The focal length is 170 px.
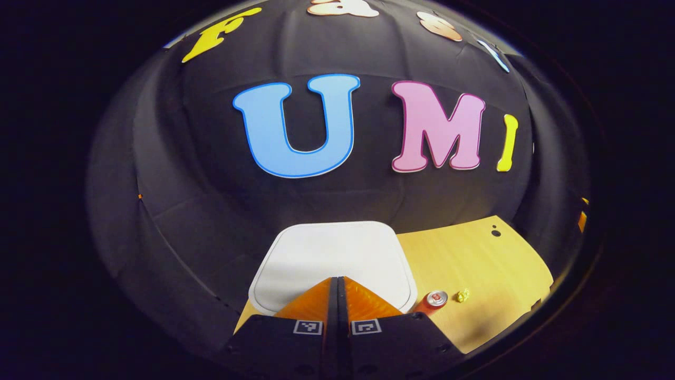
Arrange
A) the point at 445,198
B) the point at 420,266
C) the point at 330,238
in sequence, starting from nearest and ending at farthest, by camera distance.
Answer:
1. the point at 330,238
2. the point at 420,266
3. the point at 445,198

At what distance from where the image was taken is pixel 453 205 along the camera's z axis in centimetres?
56.9

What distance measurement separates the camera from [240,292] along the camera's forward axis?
0.60m

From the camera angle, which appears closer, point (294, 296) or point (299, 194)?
point (294, 296)

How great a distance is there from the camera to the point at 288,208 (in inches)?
21.04

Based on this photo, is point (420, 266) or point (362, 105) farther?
point (420, 266)

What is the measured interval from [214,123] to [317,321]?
0.54 metres

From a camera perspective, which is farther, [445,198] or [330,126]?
[445,198]

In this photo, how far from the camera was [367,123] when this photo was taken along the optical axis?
0.40m

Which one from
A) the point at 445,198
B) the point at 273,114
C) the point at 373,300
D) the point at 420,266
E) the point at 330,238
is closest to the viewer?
the point at 373,300

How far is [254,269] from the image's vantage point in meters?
0.68

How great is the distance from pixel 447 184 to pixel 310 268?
0.55m

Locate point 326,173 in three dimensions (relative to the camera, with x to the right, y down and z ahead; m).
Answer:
(-0.031, -0.067, 0.472)

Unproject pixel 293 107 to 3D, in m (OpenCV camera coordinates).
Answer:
(-0.110, -0.248, 0.363)

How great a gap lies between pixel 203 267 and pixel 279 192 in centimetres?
52.6

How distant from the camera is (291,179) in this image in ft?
1.55

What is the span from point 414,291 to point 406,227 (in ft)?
1.72

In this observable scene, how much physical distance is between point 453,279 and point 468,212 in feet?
1.21

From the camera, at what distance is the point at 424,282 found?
0.42m

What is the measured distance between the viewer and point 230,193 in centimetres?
48.1

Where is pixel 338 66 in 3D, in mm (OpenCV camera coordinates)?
(3, -370, 312)

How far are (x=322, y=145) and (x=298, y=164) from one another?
0.09 meters

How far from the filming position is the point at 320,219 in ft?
1.88
